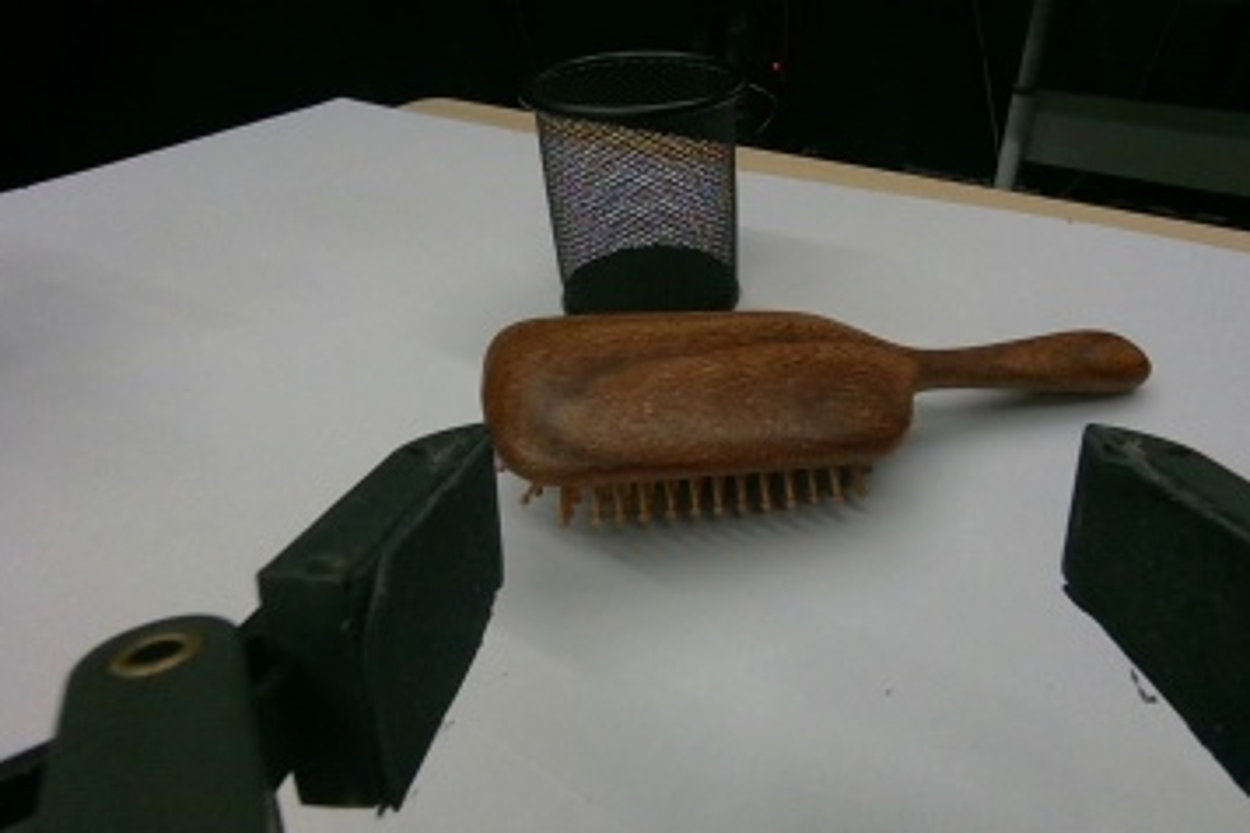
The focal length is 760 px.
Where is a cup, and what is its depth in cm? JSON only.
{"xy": [639, 110], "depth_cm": 27.4}
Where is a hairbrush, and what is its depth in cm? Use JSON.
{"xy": [674, 411], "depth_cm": 21.5}
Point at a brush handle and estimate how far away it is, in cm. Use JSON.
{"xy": [1087, 358], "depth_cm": 27.6}
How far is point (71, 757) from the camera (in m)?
0.049
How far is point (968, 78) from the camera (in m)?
1.729
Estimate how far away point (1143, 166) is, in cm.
150.2
